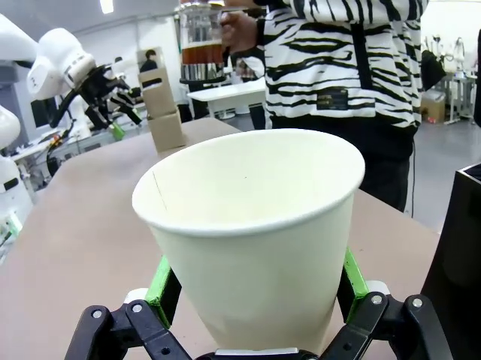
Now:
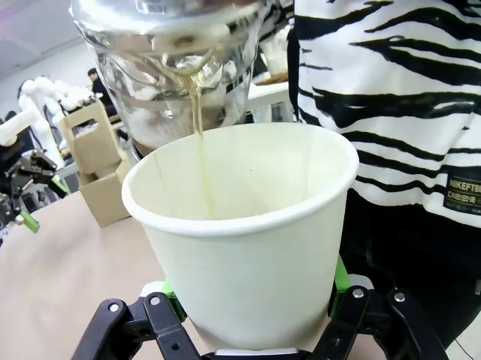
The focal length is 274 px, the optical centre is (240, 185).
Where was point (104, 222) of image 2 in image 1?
[161, 148]
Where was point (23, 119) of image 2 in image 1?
[127, 64]
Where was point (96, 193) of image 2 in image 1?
[159, 126]
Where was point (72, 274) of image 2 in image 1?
[140, 172]
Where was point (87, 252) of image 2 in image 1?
[149, 163]
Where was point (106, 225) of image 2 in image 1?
[162, 150]
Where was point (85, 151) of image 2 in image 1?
[150, 100]
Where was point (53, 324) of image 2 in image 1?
[130, 193]
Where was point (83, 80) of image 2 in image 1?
hidden
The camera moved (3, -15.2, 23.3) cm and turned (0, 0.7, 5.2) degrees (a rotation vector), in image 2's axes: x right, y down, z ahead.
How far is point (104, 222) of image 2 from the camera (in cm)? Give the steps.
Match in image 1: (161, 148)
Lens distortion: too large to triangulate
Depth by eye ≈ 48.9 cm
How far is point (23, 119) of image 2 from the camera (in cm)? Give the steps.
Match in image 1: (127, 64)
Lens distortion: too large to triangulate
Depth by eye ≈ 29.8 cm
